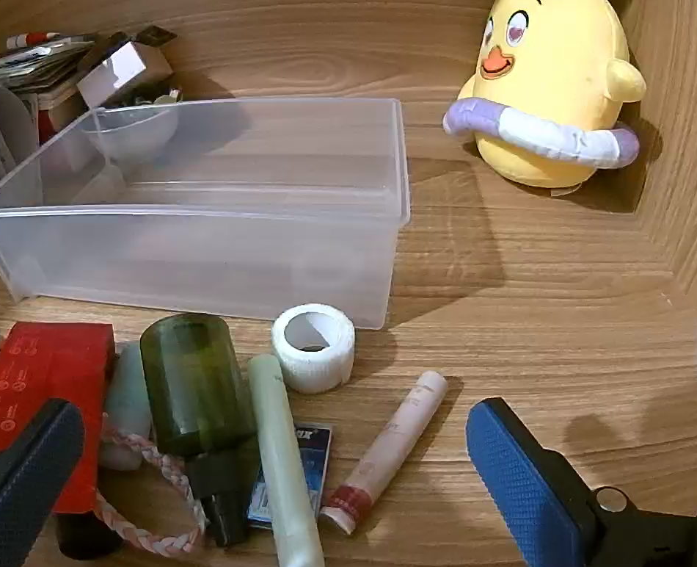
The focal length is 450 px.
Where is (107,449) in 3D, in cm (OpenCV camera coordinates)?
(-10.2, 7.4, 16.7)

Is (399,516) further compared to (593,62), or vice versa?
(593,62)

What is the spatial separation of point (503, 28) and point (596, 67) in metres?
0.08

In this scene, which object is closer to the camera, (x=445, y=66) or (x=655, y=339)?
(x=655, y=339)

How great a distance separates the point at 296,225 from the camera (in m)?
0.20

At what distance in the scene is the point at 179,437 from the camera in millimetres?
155

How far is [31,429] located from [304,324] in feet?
0.50

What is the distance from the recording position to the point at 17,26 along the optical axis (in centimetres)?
35.7

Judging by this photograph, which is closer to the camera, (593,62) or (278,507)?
(278,507)

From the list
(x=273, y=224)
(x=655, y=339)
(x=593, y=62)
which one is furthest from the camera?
(x=593, y=62)

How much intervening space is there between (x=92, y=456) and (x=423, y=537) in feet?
0.43

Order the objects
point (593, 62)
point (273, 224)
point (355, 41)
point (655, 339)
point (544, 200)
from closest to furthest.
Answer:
point (273, 224) < point (655, 339) < point (593, 62) < point (544, 200) < point (355, 41)

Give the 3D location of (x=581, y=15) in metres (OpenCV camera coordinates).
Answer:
(0.178, -0.188, 0.255)

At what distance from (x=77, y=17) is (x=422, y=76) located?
0.38 m

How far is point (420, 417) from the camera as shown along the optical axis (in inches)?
7.48

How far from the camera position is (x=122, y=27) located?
14.96 inches

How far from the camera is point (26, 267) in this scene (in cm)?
23.8

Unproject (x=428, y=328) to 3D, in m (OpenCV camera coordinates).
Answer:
(0.044, 0.025, 0.248)

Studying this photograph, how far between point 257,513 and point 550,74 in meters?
0.32

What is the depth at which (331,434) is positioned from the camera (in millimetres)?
190

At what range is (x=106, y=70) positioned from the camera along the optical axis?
1.129 feet

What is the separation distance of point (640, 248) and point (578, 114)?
0.375ft

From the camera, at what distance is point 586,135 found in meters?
0.27
